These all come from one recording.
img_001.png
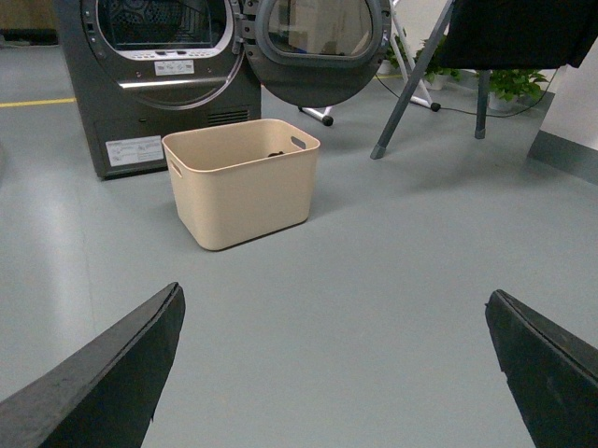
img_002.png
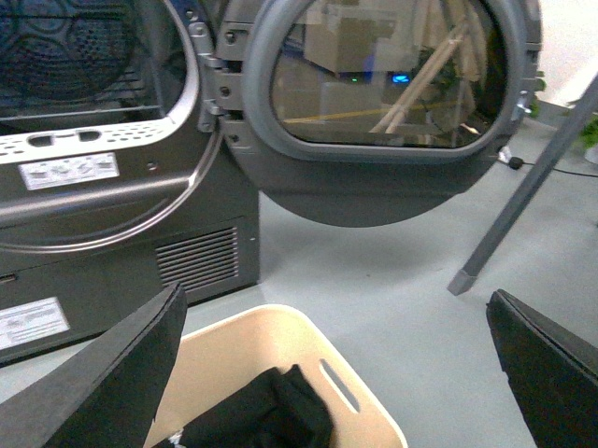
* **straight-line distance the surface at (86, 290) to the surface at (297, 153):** 45.5 cm
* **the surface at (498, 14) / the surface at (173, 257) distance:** 66.0 cm
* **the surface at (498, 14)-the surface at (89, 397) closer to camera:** The surface at (89, 397)
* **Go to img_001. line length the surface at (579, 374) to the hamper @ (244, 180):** 86.7 cm
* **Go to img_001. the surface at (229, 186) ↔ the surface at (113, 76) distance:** 56.1 cm
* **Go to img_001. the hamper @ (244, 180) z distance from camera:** 90.5 cm
